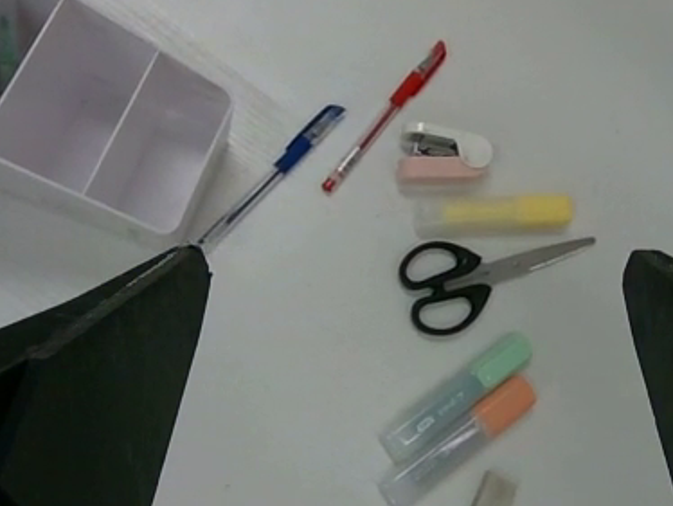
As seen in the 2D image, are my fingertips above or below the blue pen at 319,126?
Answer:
Below.
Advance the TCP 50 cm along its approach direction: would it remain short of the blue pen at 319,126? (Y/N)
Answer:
N.
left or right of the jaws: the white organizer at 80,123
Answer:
Left.
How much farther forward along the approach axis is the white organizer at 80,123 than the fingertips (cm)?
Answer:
23.5 cm.
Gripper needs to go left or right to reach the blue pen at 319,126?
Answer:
Left.
